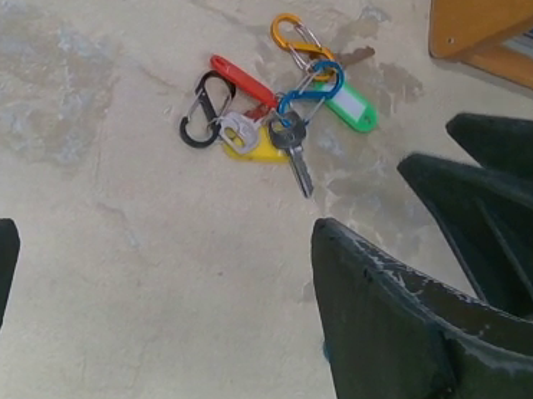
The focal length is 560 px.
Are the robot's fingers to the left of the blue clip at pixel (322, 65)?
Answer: yes
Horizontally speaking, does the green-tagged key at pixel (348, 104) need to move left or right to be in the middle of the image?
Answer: left
